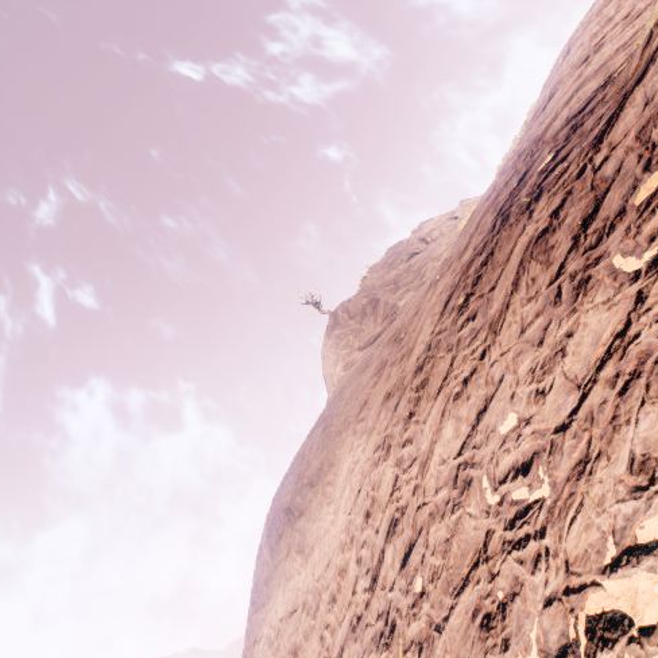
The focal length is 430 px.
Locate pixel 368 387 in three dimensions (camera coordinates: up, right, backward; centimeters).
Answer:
(-200, 143, -1534)

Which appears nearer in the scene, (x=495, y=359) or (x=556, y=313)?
(x=556, y=313)

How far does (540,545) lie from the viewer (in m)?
3.77

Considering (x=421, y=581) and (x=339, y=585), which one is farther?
(x=339, y=585)

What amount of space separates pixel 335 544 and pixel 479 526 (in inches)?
369

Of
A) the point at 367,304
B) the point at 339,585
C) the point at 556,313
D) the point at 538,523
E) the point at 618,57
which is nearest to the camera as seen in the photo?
the point at 538,523

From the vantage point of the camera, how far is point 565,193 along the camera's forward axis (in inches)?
237

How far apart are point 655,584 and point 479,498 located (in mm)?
3304

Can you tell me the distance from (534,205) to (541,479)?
4787 millimetres

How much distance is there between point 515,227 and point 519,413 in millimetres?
3805

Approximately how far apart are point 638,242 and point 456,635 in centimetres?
445

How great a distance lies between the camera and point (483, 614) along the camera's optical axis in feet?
14.3

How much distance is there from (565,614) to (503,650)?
3.42ft

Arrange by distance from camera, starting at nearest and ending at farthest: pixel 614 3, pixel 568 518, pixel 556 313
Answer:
pixel 568 518 < pixel 556 313 < pixel 614 3

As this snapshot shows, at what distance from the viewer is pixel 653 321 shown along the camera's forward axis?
11.1ft

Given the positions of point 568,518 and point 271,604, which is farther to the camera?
point 271,604

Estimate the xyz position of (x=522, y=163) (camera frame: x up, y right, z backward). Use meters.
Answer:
(3.60, 4.21, -9.10)

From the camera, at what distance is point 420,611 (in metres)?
6.27

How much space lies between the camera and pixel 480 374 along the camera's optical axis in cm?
689

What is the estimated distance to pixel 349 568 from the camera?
38.1ft

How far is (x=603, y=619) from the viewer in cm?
263

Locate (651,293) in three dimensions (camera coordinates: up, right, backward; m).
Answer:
(0.31, 2.69, -3.57)

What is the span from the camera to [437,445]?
25.6ft
